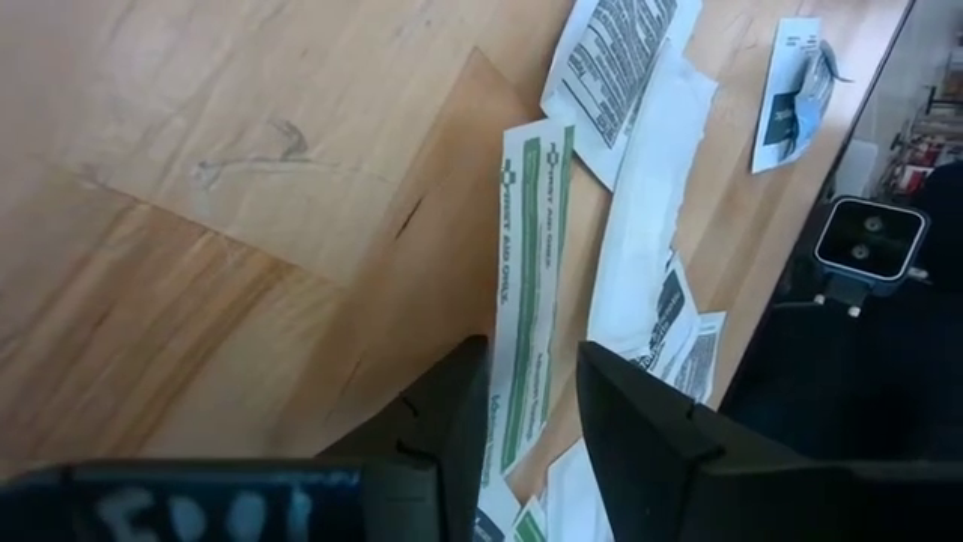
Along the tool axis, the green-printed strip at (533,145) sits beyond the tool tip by 0.9 cm.
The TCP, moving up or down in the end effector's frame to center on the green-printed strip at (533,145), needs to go 4.6 cm up.
